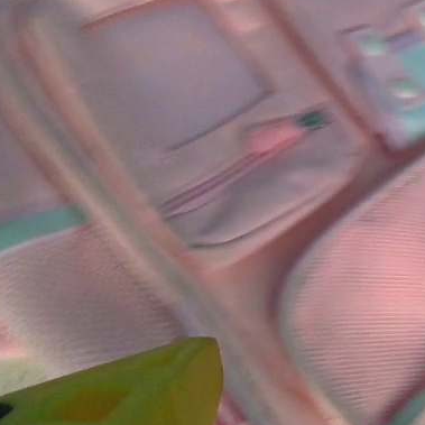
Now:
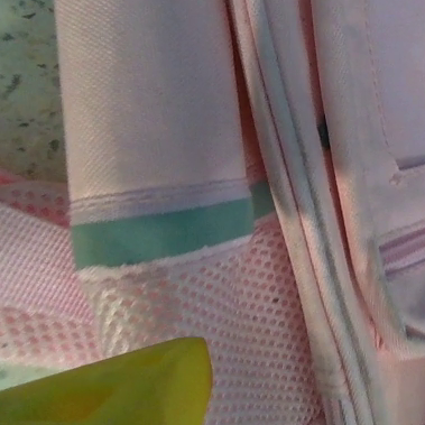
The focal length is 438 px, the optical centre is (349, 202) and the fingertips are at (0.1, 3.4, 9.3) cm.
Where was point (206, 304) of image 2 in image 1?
[43, 279]
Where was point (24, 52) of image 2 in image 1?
out of view
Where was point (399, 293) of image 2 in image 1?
[183, 225]
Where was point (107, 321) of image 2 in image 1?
out of view
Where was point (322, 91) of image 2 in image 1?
[83, 131]
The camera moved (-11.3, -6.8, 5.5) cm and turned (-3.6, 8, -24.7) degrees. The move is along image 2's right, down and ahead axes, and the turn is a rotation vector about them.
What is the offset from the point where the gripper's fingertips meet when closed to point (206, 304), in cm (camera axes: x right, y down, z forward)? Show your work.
Same point in image 1: (43, 279)
Lens distortion: small
Corrected for the turn = (43, 279) rotated by (3.6, -8, 24.7) degrees = (-56, 94)
Parallax in x = -56 - 206 = -262 px
Pixels from centre = -56 - 349 = -405 px
Depth = (focal length · move right - pixels from centre · move ahead) / parallax = (438 · (-11.3) - (-405) · 5.5) / (-262) = (-4949.4 - (-2227.5)) / (-262) = -2721.9 / (-262) = 10.4 cm
Right of the camera = (x - centre x) · depth / focal length = (206 - 349) · 10.4 / 438 = -3.4 cm
Down from the camera = (y - centre y) · depth / focal length = (304 - 202) · 10.4 / 438 = 2.4 cm
Offset = (right, down, depth) - fingertips = (-3.4, 2.4, 10.4) - (0.1, 3.4, 9.3) = (-3.5, -1.0, 1.1) cm
Between the fingers? maybe
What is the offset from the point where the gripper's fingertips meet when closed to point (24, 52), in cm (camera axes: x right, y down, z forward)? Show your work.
Same point in image 1: out of view, so can't triangulate
Depth ≈ 12.6 cm
Right of the camera ≈ -9.5 cm
Down from the camera ≈ -4.4 cm
Offset = (right, down, depth) - fingertips = (-9.5, -4.4, 12.6) - (0.1, 3.4, 9.3) = (-9.6, -7.8, 3.3) cm
Between the fingers? no
